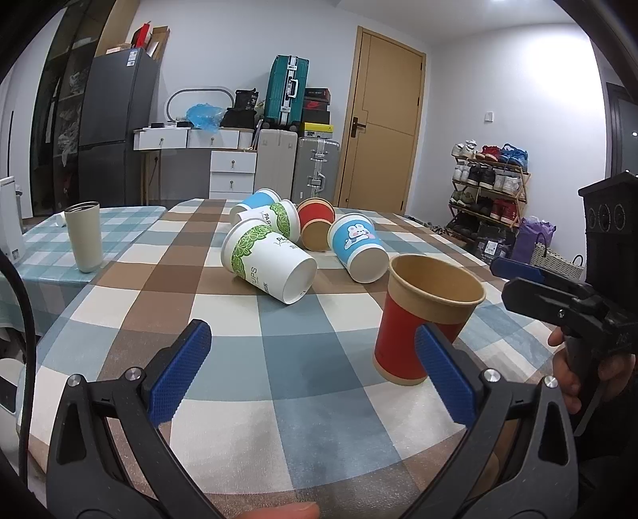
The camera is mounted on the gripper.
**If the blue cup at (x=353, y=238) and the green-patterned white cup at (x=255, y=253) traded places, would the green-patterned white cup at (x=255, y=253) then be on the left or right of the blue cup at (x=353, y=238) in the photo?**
Right

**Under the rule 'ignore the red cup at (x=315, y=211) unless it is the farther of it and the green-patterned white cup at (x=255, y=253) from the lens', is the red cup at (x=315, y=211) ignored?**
No

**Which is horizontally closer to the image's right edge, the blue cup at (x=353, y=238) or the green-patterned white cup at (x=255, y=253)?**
The blue cup

